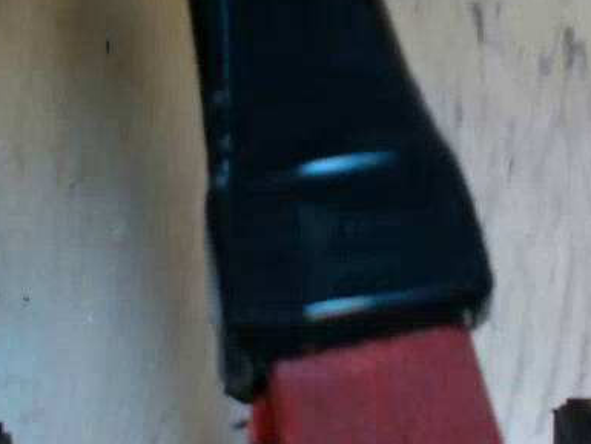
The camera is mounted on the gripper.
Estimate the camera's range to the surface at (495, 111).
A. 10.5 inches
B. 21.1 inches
A
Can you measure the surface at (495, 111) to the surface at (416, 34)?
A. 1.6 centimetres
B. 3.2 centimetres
B
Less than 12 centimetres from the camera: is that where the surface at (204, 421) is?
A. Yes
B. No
B
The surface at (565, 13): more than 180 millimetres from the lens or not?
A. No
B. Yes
B
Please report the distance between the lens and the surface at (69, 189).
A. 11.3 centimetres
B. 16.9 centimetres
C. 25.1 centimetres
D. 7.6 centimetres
C
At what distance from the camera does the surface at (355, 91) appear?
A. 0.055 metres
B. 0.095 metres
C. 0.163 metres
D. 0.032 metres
B
